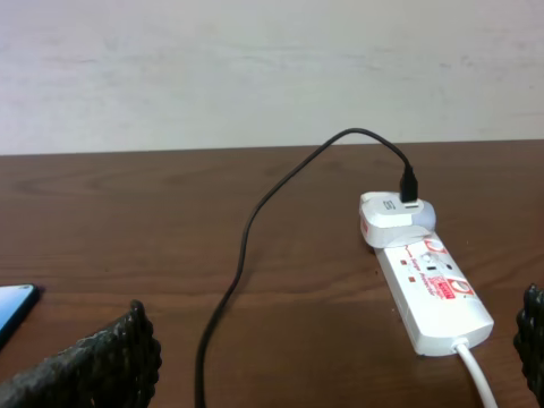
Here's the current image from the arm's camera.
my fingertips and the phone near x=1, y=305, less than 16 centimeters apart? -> No.
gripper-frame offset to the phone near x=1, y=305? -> 27.1 centimeters left, then 13.3 centimeters down, then 16.6 centimeters forward.
